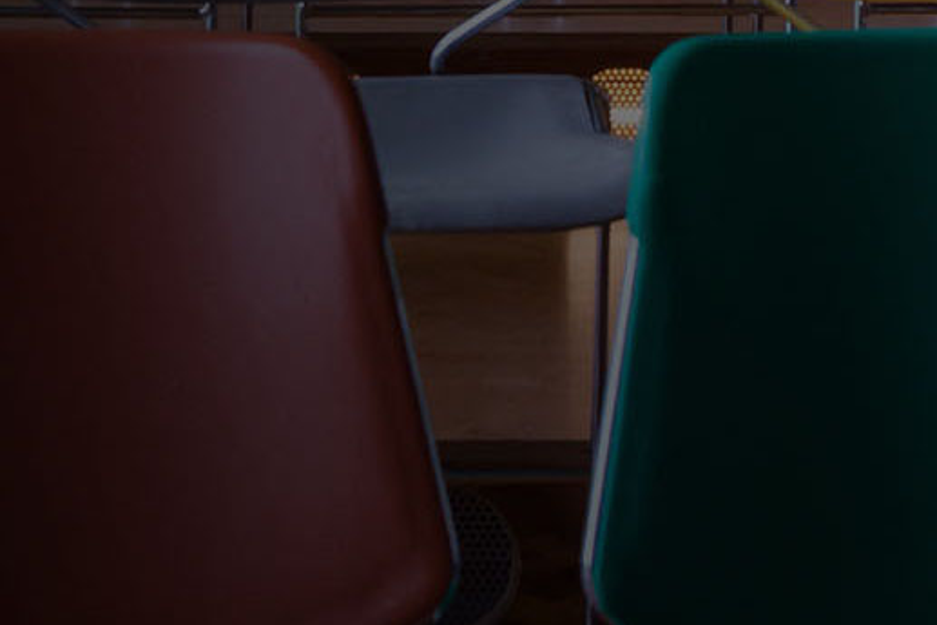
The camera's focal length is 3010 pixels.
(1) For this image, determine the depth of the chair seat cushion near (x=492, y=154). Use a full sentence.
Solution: The depth at the chair seat cushion near (x=492, y=154) is 7.4 feet.
